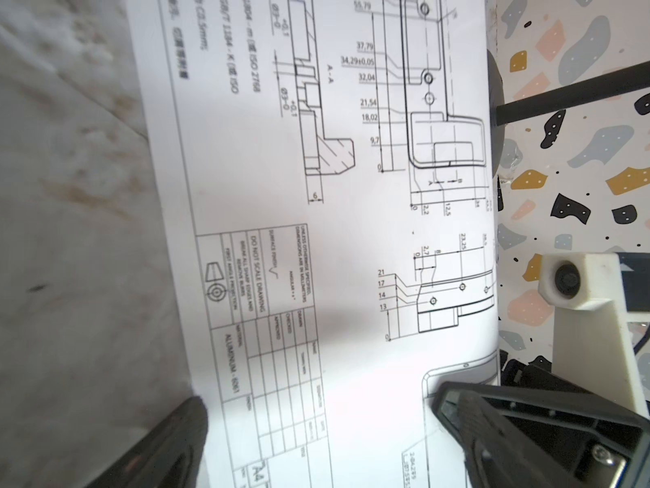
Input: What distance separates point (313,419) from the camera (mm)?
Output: Depth: 108 millimeters.
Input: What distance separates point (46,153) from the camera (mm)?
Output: Depth: 69 millimeters.
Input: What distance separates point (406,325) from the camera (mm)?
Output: Depth: 119 millimeters.
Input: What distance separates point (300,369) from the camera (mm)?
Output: Depth: 105 millimeters.
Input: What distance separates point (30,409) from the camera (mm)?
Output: Depth: 67 millimeters.
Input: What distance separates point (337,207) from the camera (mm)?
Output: Depth: 107 millimeters.
